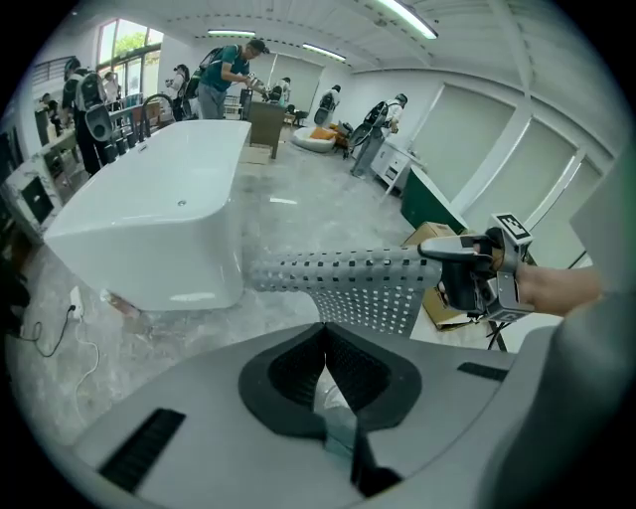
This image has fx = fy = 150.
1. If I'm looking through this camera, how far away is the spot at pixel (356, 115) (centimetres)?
356.6 centimetres.
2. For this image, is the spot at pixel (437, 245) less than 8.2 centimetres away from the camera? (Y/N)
N.
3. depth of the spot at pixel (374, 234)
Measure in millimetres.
1588 millimetres.
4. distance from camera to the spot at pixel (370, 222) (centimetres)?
171.8 centimetres.
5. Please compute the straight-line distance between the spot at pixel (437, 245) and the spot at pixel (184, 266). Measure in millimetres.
618 millimetres.
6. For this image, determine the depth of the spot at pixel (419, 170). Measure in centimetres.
213.8 centimetres.
